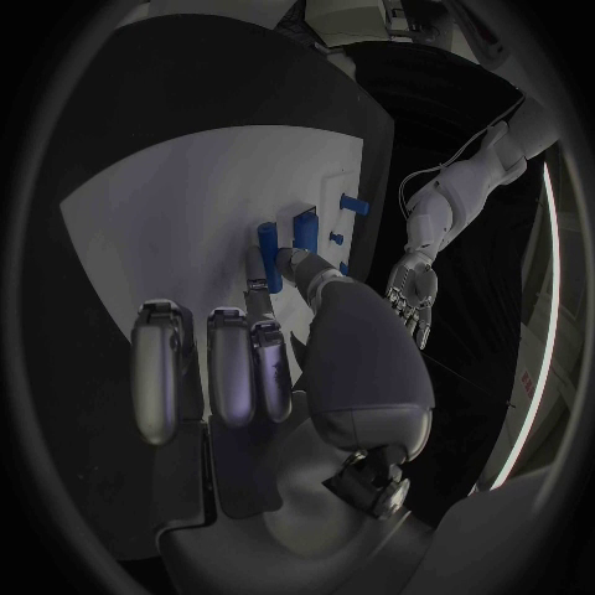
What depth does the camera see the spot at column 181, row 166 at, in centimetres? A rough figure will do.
Around 7 cm.
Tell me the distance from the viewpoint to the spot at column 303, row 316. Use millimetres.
Around 267 mm.
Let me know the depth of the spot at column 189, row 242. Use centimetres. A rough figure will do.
Roughly 9 cm.
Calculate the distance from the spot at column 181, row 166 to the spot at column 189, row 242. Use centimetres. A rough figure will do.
~4 cm
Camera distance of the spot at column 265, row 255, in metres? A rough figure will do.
It's roughly 0.13 m from the lens.
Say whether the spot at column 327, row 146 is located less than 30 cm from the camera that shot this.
yes
